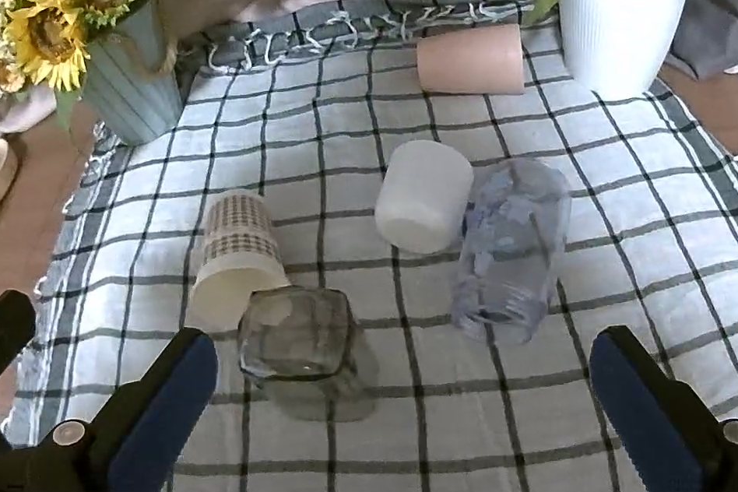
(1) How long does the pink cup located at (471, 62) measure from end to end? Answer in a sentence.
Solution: That's around 10.7 cm.
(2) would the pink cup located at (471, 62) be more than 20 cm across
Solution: No.
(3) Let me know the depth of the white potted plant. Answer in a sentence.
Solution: It's roughly 40.2 cm from the lens.
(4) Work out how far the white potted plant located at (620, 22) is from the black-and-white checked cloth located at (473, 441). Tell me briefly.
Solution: Looks like 38.4 cm.
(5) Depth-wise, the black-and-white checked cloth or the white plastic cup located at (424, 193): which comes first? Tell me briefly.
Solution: Should be the black-and-white checked cloth.
